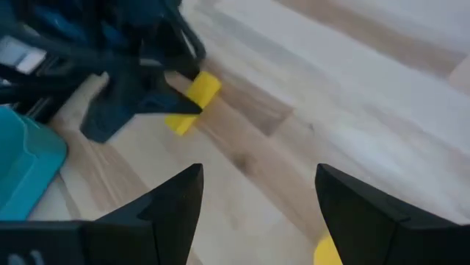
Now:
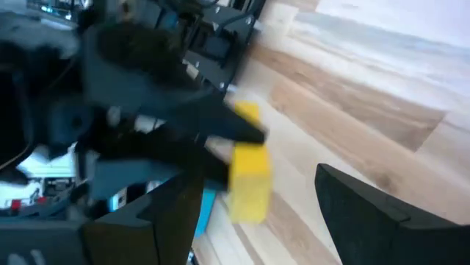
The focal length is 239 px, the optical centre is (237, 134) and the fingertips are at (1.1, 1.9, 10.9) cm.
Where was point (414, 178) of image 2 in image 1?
[265, 159]
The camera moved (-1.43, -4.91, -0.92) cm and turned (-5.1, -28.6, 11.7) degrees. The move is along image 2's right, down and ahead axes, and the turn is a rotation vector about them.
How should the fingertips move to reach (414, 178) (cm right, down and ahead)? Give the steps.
In image 1: (265, 159)
Lens distortion: small
Corrected for the turn = (265, 159) rotated by (5.1, 28.6, -11.7) degrees = (408, 119)
Parallax in y = 119 - 178 = -59 px
Pixels from centre = 119 - 134 = -15 px
Depth = (focal length * move down - pixels from centre * move ahead) / parallax = (239 * (-4.91) - (-15) * (-0.92)) / (-59) = (-1173.49 - 13.8) / (-59) = -1187.29 / (-59) = 20.1 cm
Right of the camera: about 15.1 cm
Down from the camera: about 3.7 cm
From the fingertips = (right, down, depth) - fingertips = (15.1, 3.7, 20.1) - (1.1, 1.9, 10.9) = (14.0, 1.8, 9.2) cm
Would the fingertips close on that exact spot? no
